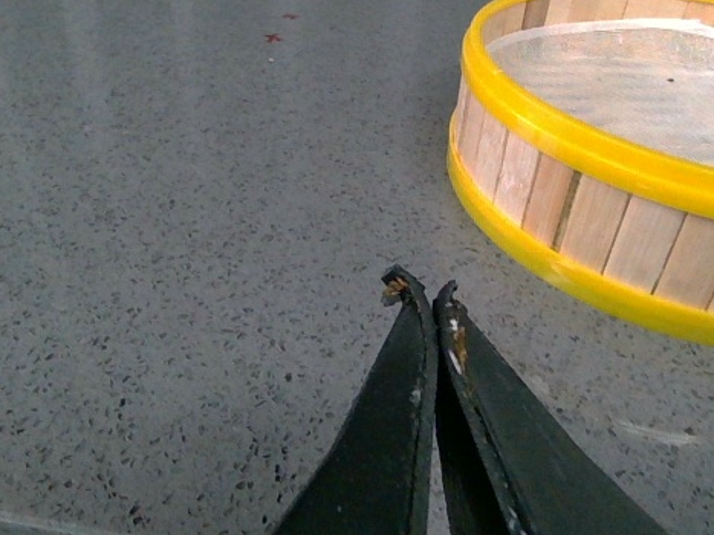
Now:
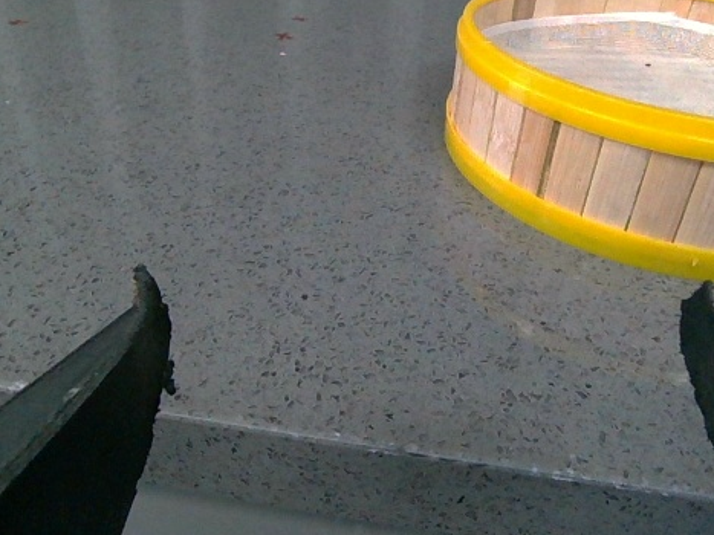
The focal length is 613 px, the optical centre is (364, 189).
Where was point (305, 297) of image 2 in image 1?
[288, 377]
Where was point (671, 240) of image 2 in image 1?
[705, 308]
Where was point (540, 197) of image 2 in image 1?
[555, 251]
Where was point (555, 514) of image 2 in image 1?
out of view
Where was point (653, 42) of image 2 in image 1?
[676, 52]
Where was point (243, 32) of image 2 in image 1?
[229, 33]
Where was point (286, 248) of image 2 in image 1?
[269, 312]
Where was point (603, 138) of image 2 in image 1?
[631, 195]
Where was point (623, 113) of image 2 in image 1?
[656, 170]
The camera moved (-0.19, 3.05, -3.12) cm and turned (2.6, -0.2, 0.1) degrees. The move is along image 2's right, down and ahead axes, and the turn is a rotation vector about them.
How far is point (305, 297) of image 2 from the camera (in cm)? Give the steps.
In image 1: (288, 377)
Lens distortion: small
Corrected for the turn = (288, 377) rotated by (-2.6, 0.2, -0.1) degrees = (289, 408)
Disparity in y = 408 - 297 = 111 px
Pixels from centre = 408 - 189 = 219 px
Depth = (focal length * move down - pixels from centre * move ahead) / disparity = (613 * 3.05 - 219 * (-3.12)) / 111 = (1869.65 - (-683.28)) / 111 = 2552.93 / 111 = 23.0 cm
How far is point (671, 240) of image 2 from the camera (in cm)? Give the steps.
In image 1: (705, 308)
Lens distortion: small
Corrected for the turn = (705, 308) rotated by (-2.6, 0.2, -0.1) degrees = (711, 337)
Disparity in y = 337 - 240 = 97 px
Pixels from centre = 337 - 189 = 148 px
Depth = (focal length * move down - pixels from centre * move ahead) / disparity = (613 * 3.05 - 148 * (-3.12)) / 97 = (1869.65 - (-461.76)) / 97 = 2331.41 / 97 = 24.0 cm
